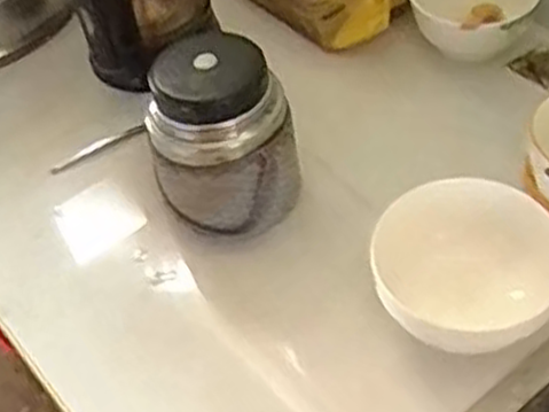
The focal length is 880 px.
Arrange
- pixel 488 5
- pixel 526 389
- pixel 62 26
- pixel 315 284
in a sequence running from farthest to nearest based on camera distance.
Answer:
pixel 62 26 > pixel 488 5 > pixel 315 284 > pixel 526 389

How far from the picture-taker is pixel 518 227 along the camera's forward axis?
0.640 meters

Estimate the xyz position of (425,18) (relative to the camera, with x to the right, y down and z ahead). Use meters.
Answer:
(0.151, -0.186, 0.865)

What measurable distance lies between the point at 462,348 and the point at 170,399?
0.217 m

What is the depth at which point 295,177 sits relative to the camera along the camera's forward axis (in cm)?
74.6

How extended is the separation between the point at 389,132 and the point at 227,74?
23.2 centimetres

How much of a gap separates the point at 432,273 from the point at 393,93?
27.1 cm

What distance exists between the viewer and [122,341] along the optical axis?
694mm

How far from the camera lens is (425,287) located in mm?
651

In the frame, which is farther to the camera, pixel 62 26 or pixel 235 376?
pixel 62 26

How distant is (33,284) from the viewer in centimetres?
74.9

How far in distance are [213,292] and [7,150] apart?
0.901 feet

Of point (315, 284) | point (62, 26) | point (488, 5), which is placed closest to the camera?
point (315, 284)

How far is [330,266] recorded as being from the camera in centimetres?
69.9

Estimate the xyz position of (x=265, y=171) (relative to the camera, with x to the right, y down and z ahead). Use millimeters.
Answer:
(-7, -27, 696)

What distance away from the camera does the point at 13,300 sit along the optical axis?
735mm

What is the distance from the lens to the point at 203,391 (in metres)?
0.658

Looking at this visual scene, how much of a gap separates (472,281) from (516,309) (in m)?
0.037

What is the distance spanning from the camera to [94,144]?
32.78 inches

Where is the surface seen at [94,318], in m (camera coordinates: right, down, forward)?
(-0.143, 0.089, 0.713)

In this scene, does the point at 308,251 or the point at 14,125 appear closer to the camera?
the point at 308,251

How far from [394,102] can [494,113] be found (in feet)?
0.323

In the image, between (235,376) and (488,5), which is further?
(488,5)
